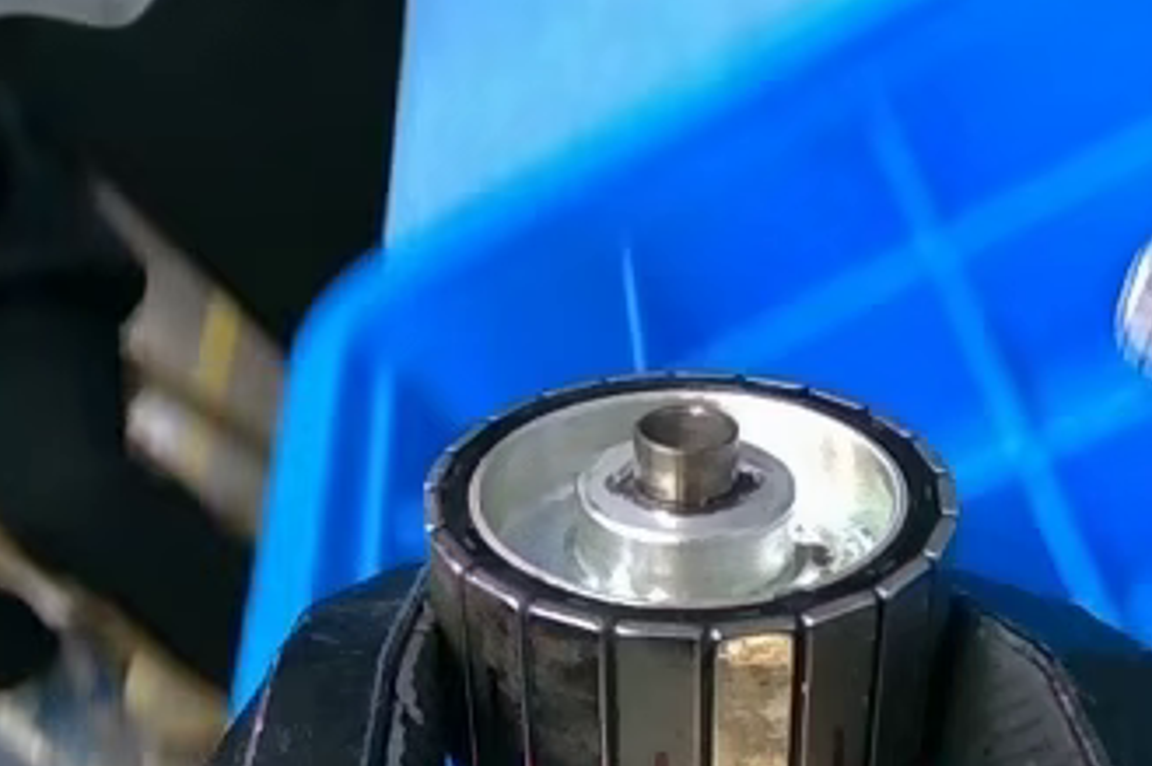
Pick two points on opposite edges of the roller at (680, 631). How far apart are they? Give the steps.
Physical span ~ 3.2 cm
Endpoints: (437, 619), (937, 644)
Span in the image = sqrt((937 - 437)**2 + (644 - 619)**2) = 501 px
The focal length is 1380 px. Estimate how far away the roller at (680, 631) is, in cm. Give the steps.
Distance = focal length * physical span / span in the image = 1380 * 3.2 / 501 = 8.8 cm
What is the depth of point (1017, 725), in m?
0.080
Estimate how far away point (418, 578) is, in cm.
9.8
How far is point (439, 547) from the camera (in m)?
0.089
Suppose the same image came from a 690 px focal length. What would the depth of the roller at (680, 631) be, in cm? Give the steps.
Distance = focal length * physical span / span in the image = 690 * 3.2 / 501 = 4.4 cm
